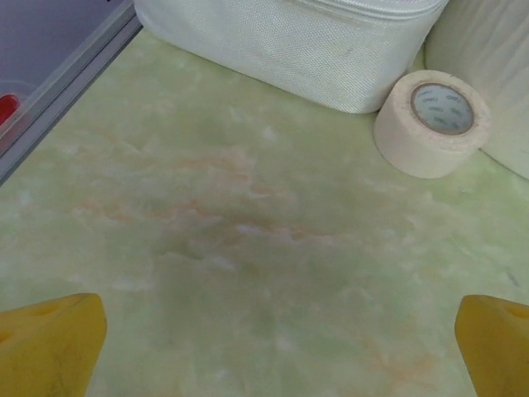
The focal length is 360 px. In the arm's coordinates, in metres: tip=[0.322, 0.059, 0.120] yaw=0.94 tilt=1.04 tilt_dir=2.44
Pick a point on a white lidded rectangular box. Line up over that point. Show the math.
White lidded rectangular box: pixel (294, 27)
Spot straight below the gripper: (256, 336)
Gap right in the picture ≈ 0.012 m
Gap up in the picture ≈ 0.167 m
Picture right, in the arm's axes = (cos(yaw), sin(yaw)) = (cos(0.94), sin(0.94)) = (0.590, 0.808)
Picture up, in the arm's axes = (-sin(yaw), cos(yaw)) = (-0.808, 0.590)
Move = gap right × picture right + gap up × picture up = 0.012 × (0.590, 0.808) + 0.167 × (-0.808, 0.590) = (-0.128, 0.108) m
Goal = tip + move = (0.322, 0.059) + (-0.128, 0.108) = (0.194, 0.167) m
Distance to move = √((-0.128)² + 0.108²) = 0.167 m
Lined up already (within 0.02 m)? 0.167 ≥ 0.02, so no
